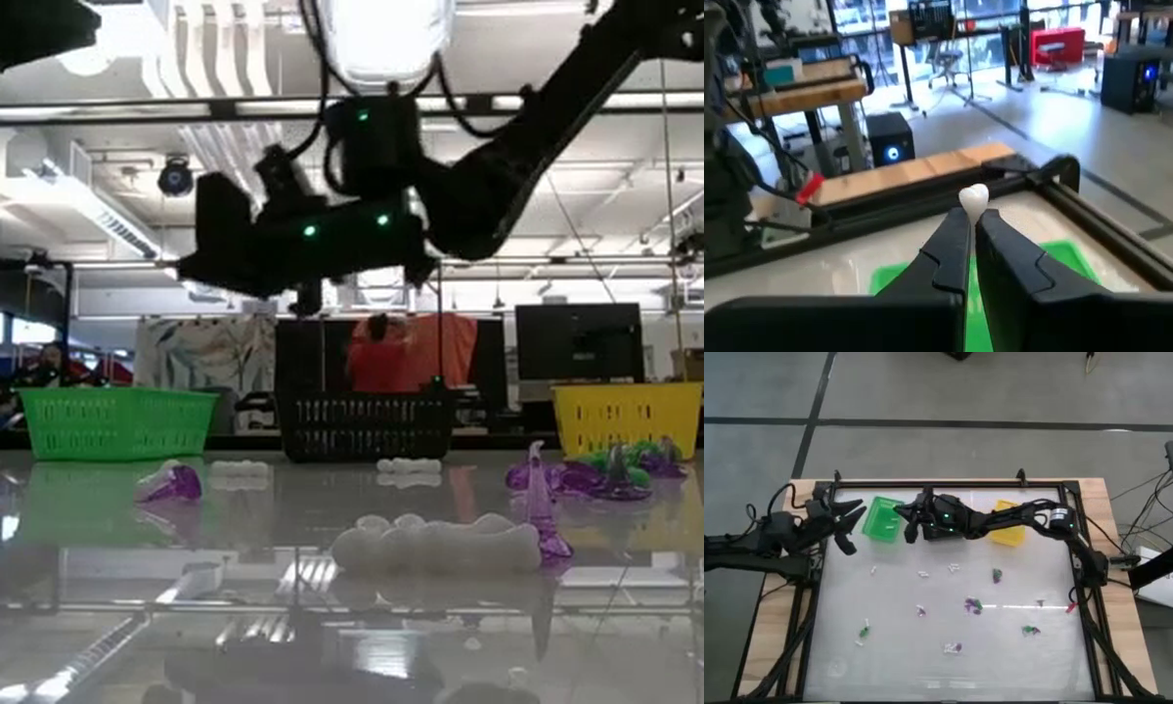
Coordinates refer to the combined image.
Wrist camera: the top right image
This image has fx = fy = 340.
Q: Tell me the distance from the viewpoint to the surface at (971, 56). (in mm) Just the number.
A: 4392
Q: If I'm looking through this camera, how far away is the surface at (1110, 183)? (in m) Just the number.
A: 2.01
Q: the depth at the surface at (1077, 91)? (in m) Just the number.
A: 3.74
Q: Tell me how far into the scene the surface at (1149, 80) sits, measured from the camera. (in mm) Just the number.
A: 2848
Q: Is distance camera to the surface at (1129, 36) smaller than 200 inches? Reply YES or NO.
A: YES
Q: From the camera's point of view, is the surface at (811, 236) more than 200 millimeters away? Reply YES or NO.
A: YES
